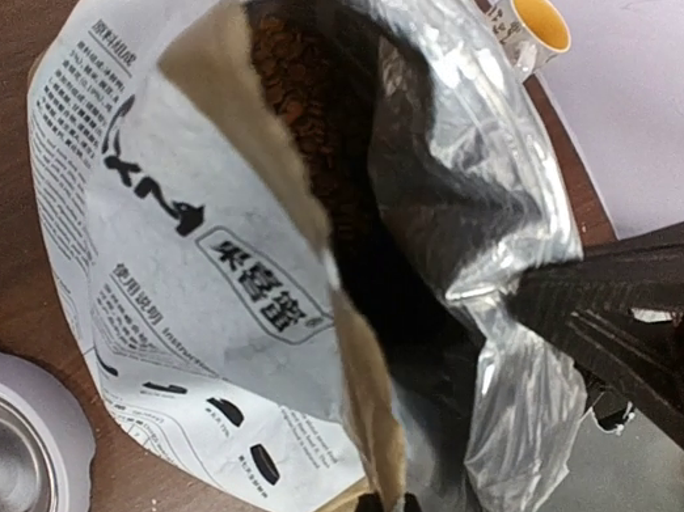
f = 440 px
Checking the spot at [20, 233] against the spot at [595, 140], the one with less depth is the spot at [20, 233].
Straight-line distance, the spot at [661, 152] to the spot at [545, 445]: 557 millimetres.
The camera is separated from the spot at [157, 56] by 120 millimetres.
The straight-line distance between the spot at [20, 233] and the spot at [570, 246] is 363 millimetres.
Looking through the camera, the spot at [545, 445] is about 117 millimetres away.
The distance from the camera to the spot at [661, 152] is 481 millimetres.
